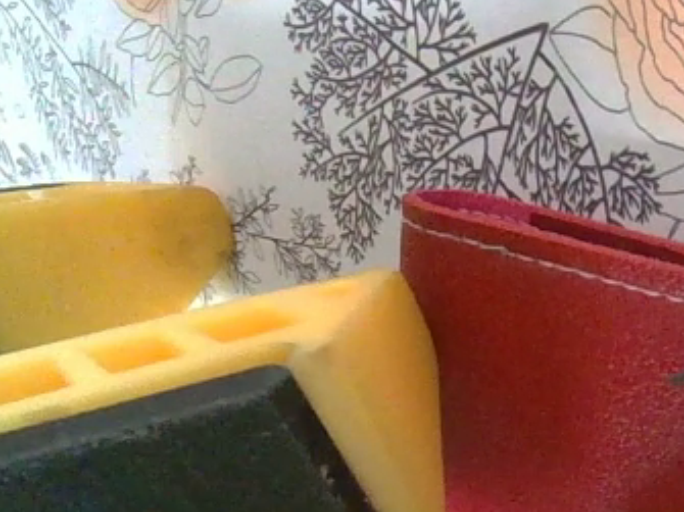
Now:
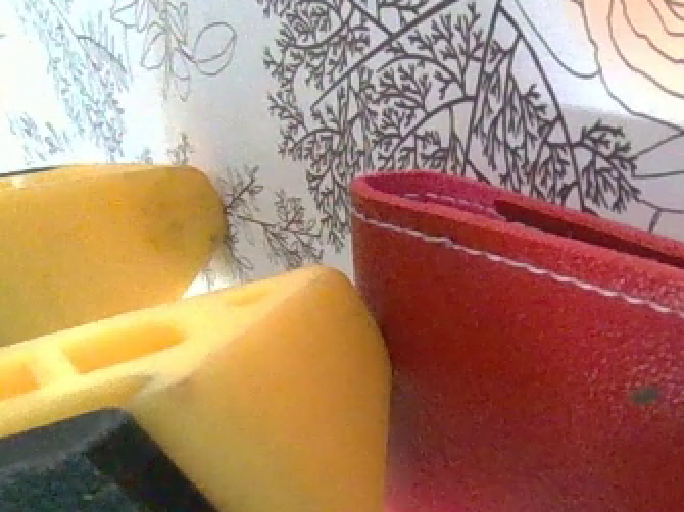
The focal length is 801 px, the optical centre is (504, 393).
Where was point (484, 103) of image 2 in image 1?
[519, 131]
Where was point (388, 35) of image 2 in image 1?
[427, 72]
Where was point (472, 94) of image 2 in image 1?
[507, 124]
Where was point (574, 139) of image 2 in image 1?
[603, 163]
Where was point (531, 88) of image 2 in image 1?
[565, 120]
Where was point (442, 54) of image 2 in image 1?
[480, 89]
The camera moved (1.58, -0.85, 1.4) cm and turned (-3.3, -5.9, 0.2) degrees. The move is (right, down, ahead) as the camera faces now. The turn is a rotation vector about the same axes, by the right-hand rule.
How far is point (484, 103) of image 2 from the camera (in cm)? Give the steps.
Match in image 1: (519, 131)
Lens distortion: small
With the camera's turn undone = (519, 131) rotated by (3.3, 5.9, -0.2) degrees = (602, 77)
Disparity in x = 602 − 484 = 118 px
Pixels from centre = 602 − 504 = 98 px
Depth = (focal length × move right − pixels from centre × move ahead) ÷ disparity = (801 × 1.58 − 98 × 1.4) ÷ 118 = (1265.58 − 137.2) ÷ 118 = 1128.38 ÷ 118 = 9.6 cm
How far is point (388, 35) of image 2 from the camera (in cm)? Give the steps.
Match in image 1: (427, 72)
Lens distortion: small
With the camera's turn undone = (427, 72) rotated by (3.3, 5.9, -0.2) degrees = (508, 19)
Disparity in x = 508 − 388 = 120 px
Pixels from centre = 508 − 504 = 4 px
Depth = (focal length × move right − pixels from centre × move ahead) ÷ disparity = (801 × 1.58 − 4 × 1.4) ÷ 120 = (1265.58 − 5.6) ÷ 120 = 1259.98 ÷ 120 = 10.5 cm
